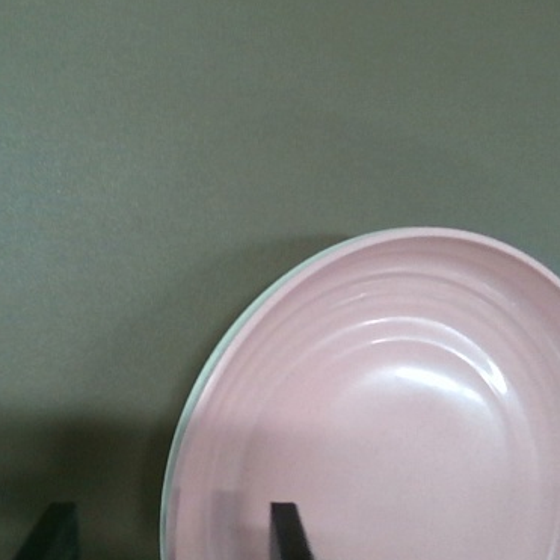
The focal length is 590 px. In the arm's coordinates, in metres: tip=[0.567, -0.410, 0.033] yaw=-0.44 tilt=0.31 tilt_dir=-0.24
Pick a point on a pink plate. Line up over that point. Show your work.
Pink plate: pixel (420, 388)
Going straight down, the gripper lands at: (143, 487)
Error right in the image ≈ 0.108 m
Error up in the image ≈ 0.028 m
Image right, in the arm's axes = (cos(yaw), sin(yaw)) = (cos(-0.44), sin(-0.44)) = (0.905, -0.426)
Image up, in the arm's axes = (-sin(yaw), cos(yaw)) = (0.426, 0.905)
Move = error right × image right + error up × image up = 0.108 × (0.905, -0.426) + 0.028 × (0.426, 0.905) = (0.110, -0.021) m
Goal = tip + move = (0.567, -0.410) + (0.110, -0.021) = (0.677, -0.431) m
Length of the move = √(0.110² + (-0.021)²) = 0.112 m
Lined up to begin with (within 0.02 m)? 0.112 ≥ 0.02, so no
